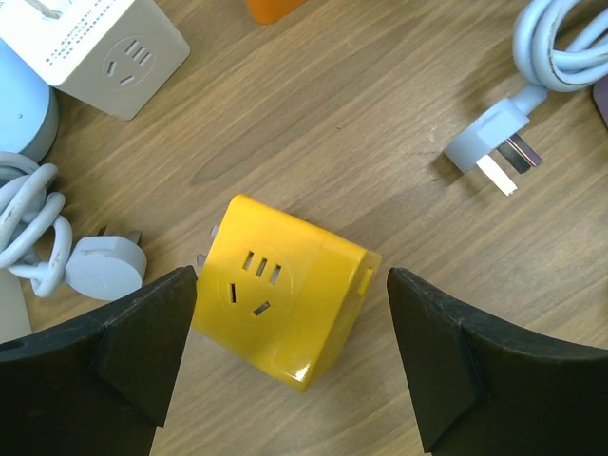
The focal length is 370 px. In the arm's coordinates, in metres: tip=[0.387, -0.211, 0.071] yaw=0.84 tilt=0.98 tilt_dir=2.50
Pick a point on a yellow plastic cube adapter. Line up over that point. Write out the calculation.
Yellow plastic cube adapter: pixel (285, 304)
Where the gripper would land: (292, 273)
Error right in the image ≈ -0.001 m
Error up in the image ≈ -0.011 m
Image right, in the arm's axes = (cos(yaw), sin(yaw)) = (cos(0.84), sin(0.84)) = (0.667, 0.745)
Image up, in the arm's axes = (-sin(yaw), cos(yaw)) = (-0.745, 0.667)
Move = error right × image right + error up × image up = -0.001 × (0.667, 0.745) + (-0.011) × (-0.745, 0.667) = (0.008, -0.008) m
New position = tip + move = (0.387, -0.211) + (0.008, -0.008) = (0.395, -0.219) m
Length of the move = √(0.008² + (-0.008)²) = 0.011 m
Lined up before the move (within 0.02 m)? 0.011 < 0.02, so yes
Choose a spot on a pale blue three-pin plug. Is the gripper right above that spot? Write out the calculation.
Pale blue three-pin plug: pixel (485, 134)
Where the gripper would land: (292, 273)
Error right in the image ≈ 0.083 m
Error up in the image ≈ 0.059 m
Image right, in the arm's axes = (cos(yaw), sin(yaw)) = (cos(0.84), sin(0.84)) = (0.667, 0.745)
Image up, in the arm's axes = (-sin(yaw), cos(yaw)) = (-0.745, 0.667)
Move = error right × image right + error up × image up = 0.083 × (0.667, 0.745) + 0.059 × (-0.745, 0.667) = (0.011, 0.101) m
New position = tip + move = (0.387, -0.211) + (0.011, 0.101) = (0.398, -0.110) m
Length of the move = √(0.011² + 0.101²) = 0.102 m
Lined up (within 0.02 m)? 0.102 ≥ 0.02, so no
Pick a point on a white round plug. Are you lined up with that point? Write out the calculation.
White round plug: pixel (109, 266)
Where the gripper would land: (292, 273)
Error right in the image ≈ -0.095 m
Error up in the image ≈ 0.004 m
Image right, in the arm's axes = (cos(yaw), sin(yaw)) = (cos(0.84), sin(0.84)) = (0.667, 0.745)
Image up, in the arm's axes = (-sin(yaw), cos(yaw)) = (-0.745, 0.667)
Move = error right × image right + error up × image up = -0.095 × (0.667, 0.745) + 0.004 × (-0.745, 0.667) = (-0.066, -0.068) m
New position = tip + move = (0.387, -0.211) + (-0.066, -0.068) = (0.321, -0.279) m
Length of the move = √((-0.066)² + (-0.068)²) = 0.095 m
Lined up (within 0.02 m)? 0.095 ≥ 0.02, so no
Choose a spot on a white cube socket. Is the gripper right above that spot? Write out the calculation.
White cube socket: pixel (95, 47)
Where the gripper would land: (292, 273)
Error right in the image ≈ -0.085 m
Error up in the image ≈ 0.098 m
Image right, in the arm's axes = (cos(yaw), sin(yaw)) = (cos(0.84), sin(0.84)) = (0.667, 0.745)
Image up, in the arm's axes = (-sin(yaw), cos(yaw)) = (-0.745, 0.667)
Move = error right × image right + error up × image up = -0.085 × (0.667, 0.745) + 0.098 × (-0.745, 0.667) = (-0.130, 0.002) m
New position = tip + move = (0.387, -0.211) + (-0.130, 0.002) = (0.257, -0.209) m
Length of the move = √((-0.130)² + 0.002²) = 0.130 m
Lined up (within 0.02 m)? 0.130 ≥ 0.02, so no
